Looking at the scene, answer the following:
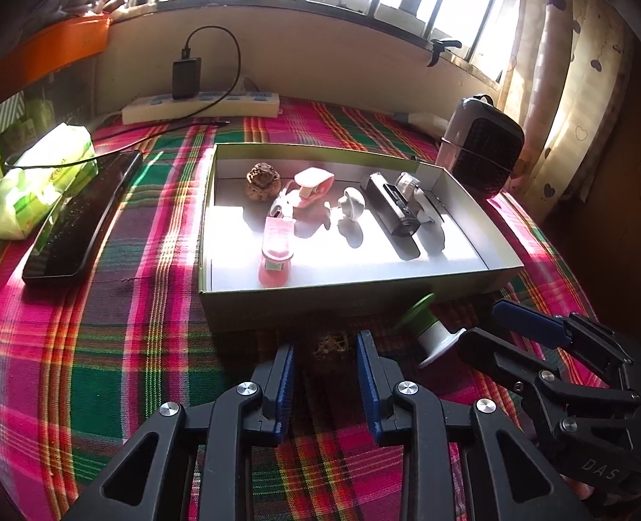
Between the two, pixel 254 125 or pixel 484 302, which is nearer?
pixel 484 302

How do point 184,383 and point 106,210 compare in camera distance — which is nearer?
point 184,383

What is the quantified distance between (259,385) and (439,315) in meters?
0.135

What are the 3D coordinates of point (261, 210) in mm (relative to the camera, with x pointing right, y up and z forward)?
(-45, 38, 192)

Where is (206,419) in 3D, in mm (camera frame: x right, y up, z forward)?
(-36, -49, 65)

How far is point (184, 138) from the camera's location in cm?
26.0

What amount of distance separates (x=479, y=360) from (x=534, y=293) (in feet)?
0.660

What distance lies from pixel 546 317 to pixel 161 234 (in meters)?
0.261

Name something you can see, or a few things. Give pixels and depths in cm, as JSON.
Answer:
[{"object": "shallow grey cardboard box", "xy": [351, 299], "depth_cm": 12.8}]

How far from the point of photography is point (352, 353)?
0.376 feet

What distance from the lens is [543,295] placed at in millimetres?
221

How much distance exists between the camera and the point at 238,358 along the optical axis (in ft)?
0.393

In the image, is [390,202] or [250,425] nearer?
[250,425]

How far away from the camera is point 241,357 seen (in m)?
0.120

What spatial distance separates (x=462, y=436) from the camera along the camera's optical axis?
0.058 meters

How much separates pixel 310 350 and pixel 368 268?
8.3 centimetres

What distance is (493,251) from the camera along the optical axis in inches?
8.22

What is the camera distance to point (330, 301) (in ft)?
0.412
